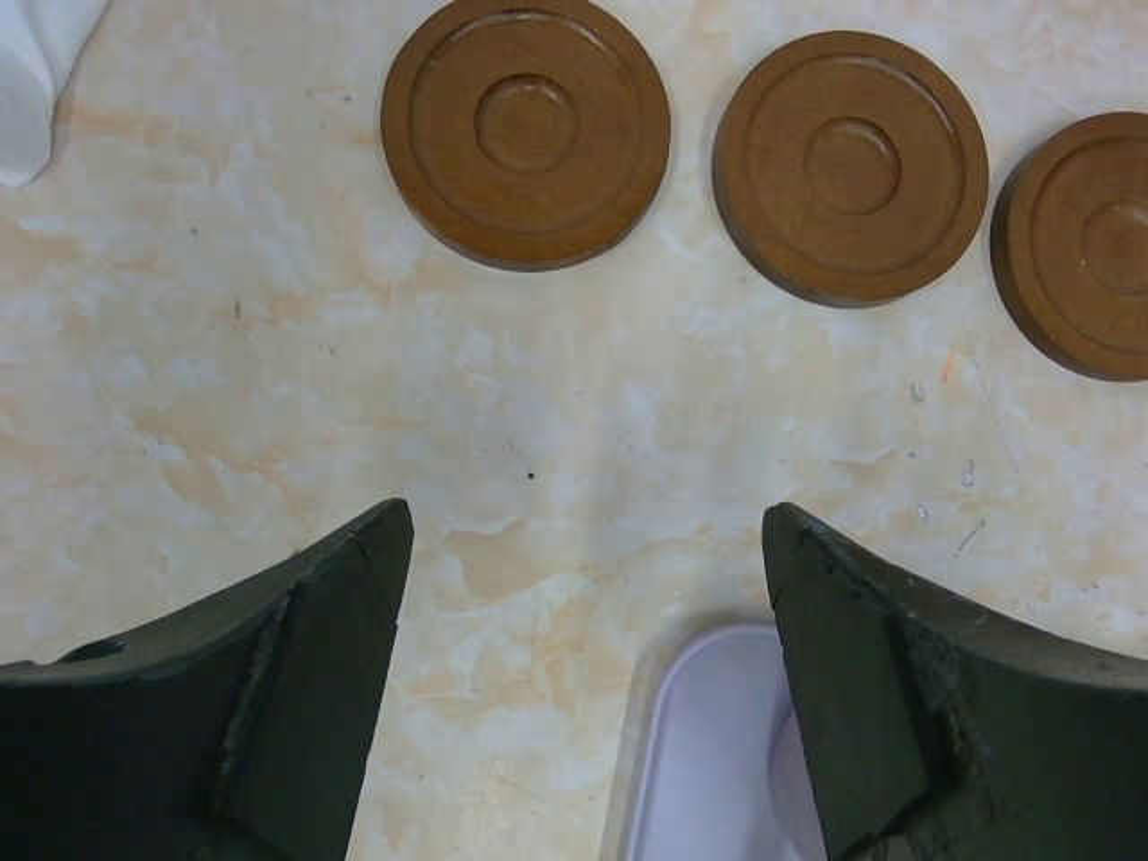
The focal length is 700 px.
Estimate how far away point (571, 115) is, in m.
0.269
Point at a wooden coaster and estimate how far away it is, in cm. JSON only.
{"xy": [528, 108], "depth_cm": 26.8}
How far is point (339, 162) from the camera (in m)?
0.267
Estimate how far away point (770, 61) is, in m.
0.271
